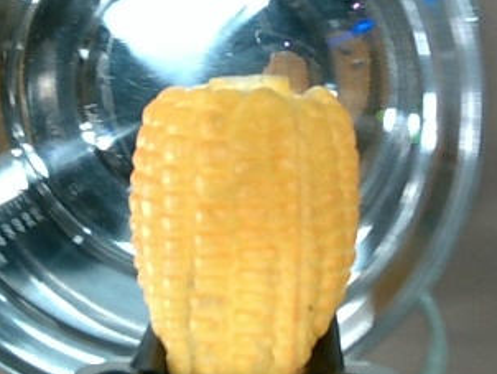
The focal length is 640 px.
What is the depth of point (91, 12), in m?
0.315
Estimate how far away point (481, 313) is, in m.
0.370
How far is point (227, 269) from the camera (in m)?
0.122
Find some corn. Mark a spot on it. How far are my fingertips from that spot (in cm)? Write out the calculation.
Where the fingertips would meet: at (250, 338), depth ≈ 16.4 cm
Corn: at (246, 162), depth ≈ 12.4 cm
Ahead = object depth − fingertip depth = 12.4 − 16.4 = -4.0 cm
Right of the fingertips ≈ 0.2 cm
Down from the fingertips ≈ -4.9 cm
Total distance = √(ahead² + right² + down²) = √((-4.0)² + 0.2² + (-4.9)²) = 6.3 cm
